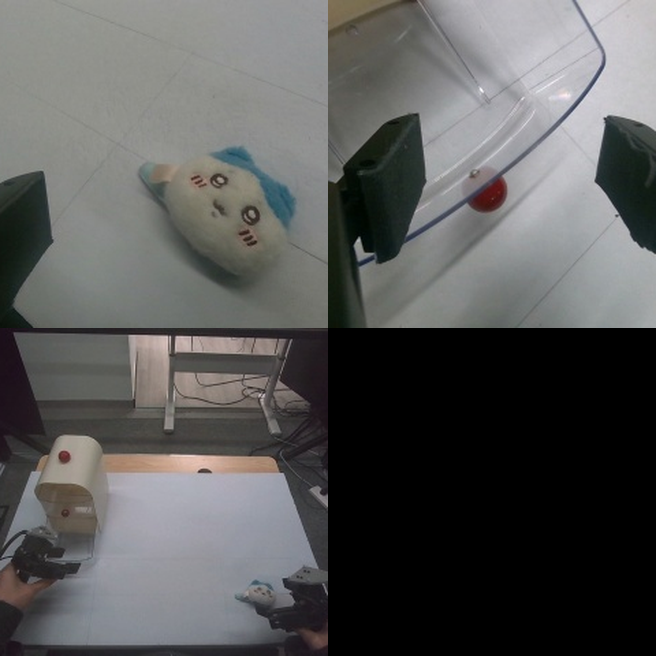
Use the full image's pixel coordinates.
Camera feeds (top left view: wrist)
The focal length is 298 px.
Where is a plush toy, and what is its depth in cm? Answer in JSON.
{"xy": [226, 209], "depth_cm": 13.4}
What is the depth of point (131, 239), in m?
0.168
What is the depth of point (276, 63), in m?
0.213
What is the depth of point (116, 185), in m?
0.185
